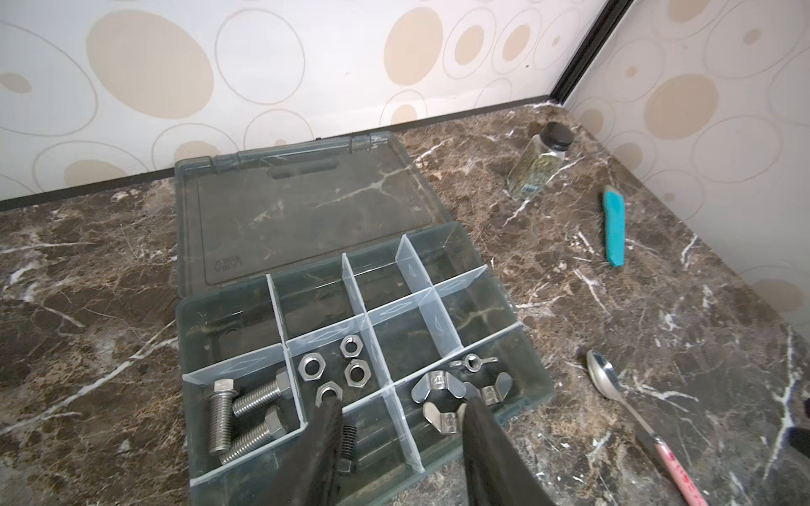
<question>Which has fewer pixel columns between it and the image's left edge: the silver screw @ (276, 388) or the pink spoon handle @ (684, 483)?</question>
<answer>the silver screw</answer>
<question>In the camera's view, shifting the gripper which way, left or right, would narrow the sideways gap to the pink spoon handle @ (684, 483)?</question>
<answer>right</answer>
